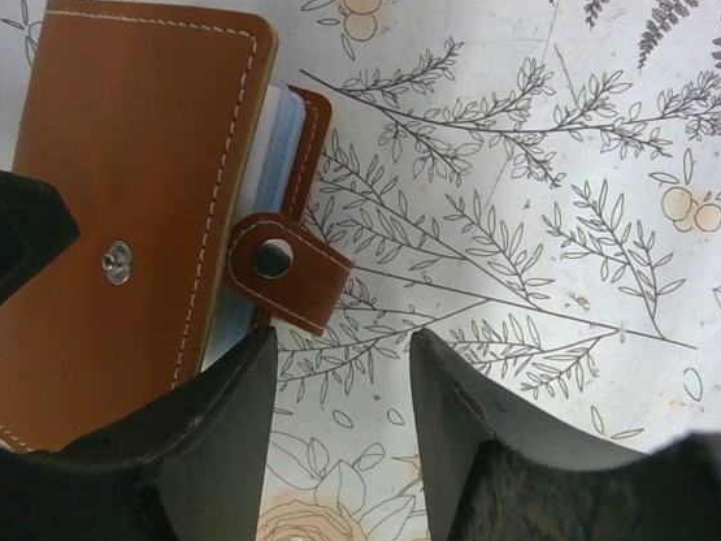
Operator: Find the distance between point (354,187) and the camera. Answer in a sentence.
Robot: It's about 6.2 inches away.
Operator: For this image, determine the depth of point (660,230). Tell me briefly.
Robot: 6.4 inches or so.
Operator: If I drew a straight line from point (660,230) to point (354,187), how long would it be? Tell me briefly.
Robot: About 3.5 inches apart.
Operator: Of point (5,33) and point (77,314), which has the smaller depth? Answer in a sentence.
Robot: Point (77,314) is nearer.
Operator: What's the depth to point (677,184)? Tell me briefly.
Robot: Depth: 6.3 inches.
